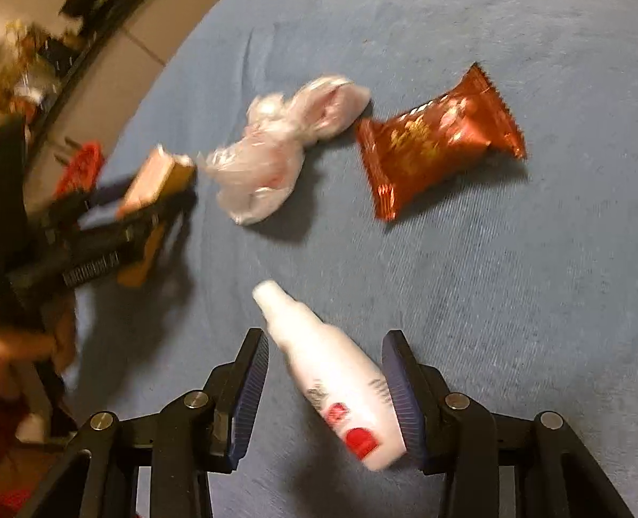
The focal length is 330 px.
Seen from the camera, of the spot at pixel [300, 487] and the spot at pixel [121, 392] the further one is the spot at pixel [121, 392].
The actual distance between the spot at pixel [113, 66] and the spot at pixel [556, 391] is close to 44 inches.
In the real scene, the spot at pixel [300, 487] and the spot at pixel [358, 79] are separated by 9 inches, point to point.
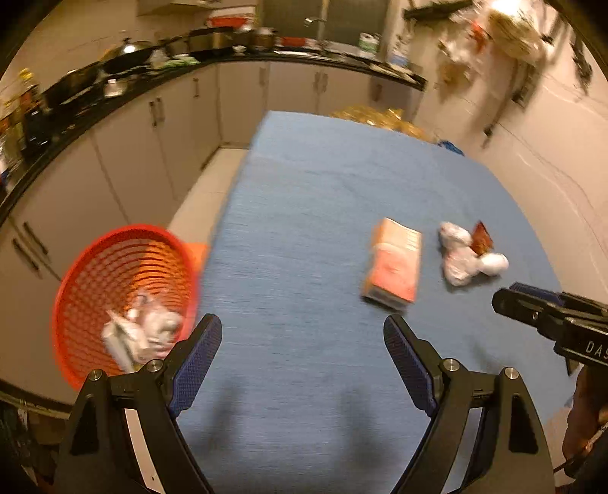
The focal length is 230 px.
Seen from the camera, of the spot at pixel [213, 148] and the spot at pixel [300, 84] the further one is the spot at pixel [213, 148].
The actual distance between the spot at pixel [344, 73] and the spot at pixel [186, 273] is close to 63 inches.
In the real scene, the spot at pixel [252, 179] and the spot at pixel [300, 84] are separated by 56 inches, point to point.
